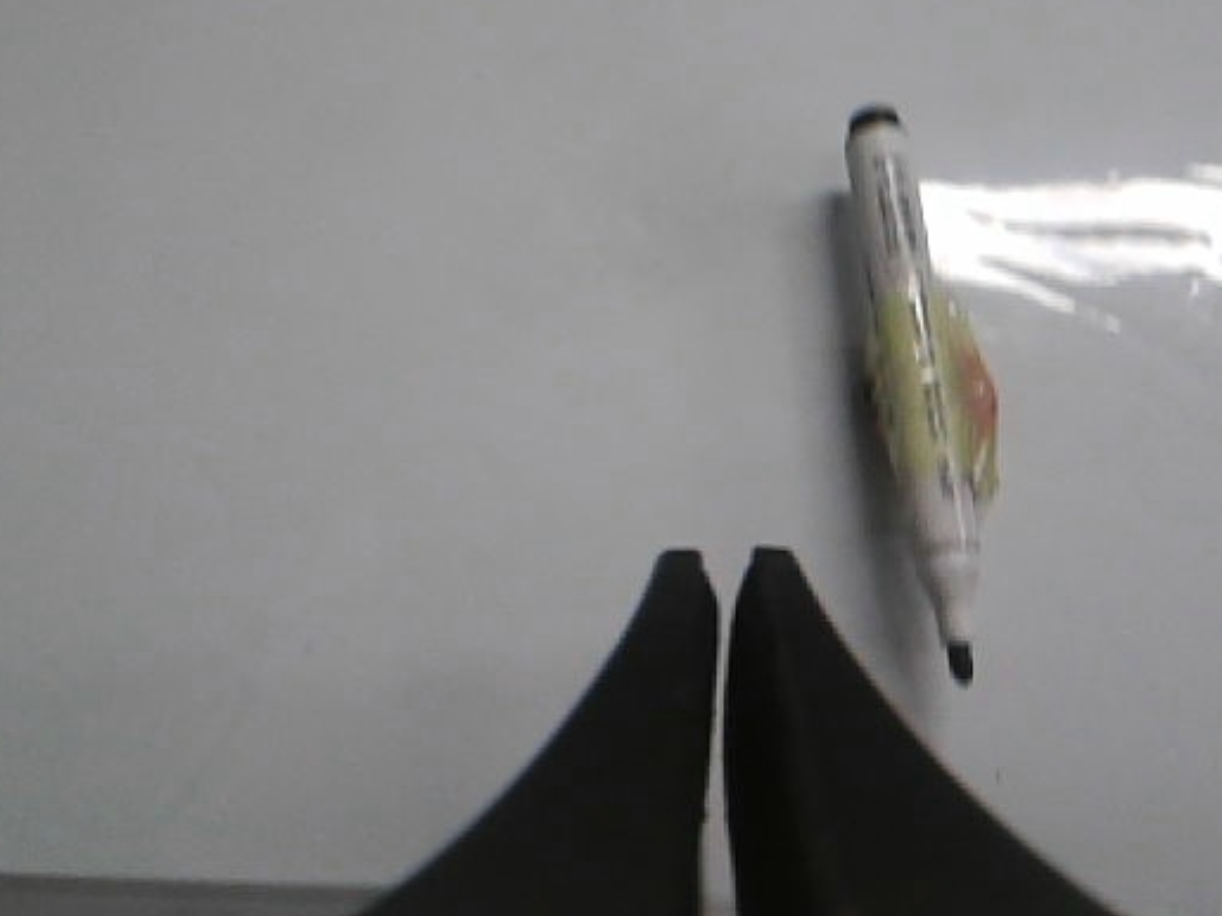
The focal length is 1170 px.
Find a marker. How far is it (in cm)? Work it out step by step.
Location: (931, 385)
Opposite edges: (862, 107), (977, 567)
Size in pixels = √((977 - 862)² + (567 - 107)²) = 474 px
Physical size ≈ 11.4 cm
Depth = focal length · physical size / size in pixels = 1170 · 11.4 / 474 = 28.1 cm
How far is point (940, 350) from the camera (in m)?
0.261
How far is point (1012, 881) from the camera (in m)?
0.064
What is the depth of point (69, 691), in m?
0.256
